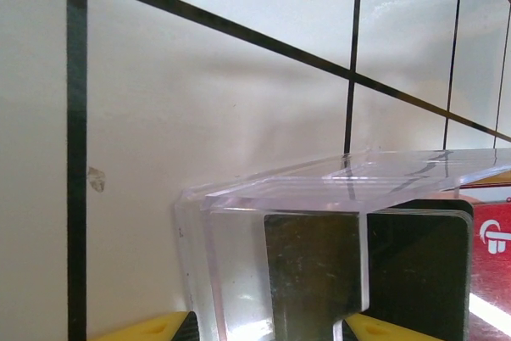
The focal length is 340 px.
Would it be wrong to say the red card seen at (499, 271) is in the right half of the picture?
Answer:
No.
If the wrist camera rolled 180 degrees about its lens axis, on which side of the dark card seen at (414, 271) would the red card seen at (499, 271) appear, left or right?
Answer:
Left.
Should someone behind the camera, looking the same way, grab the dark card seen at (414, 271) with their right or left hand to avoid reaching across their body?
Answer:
Right.
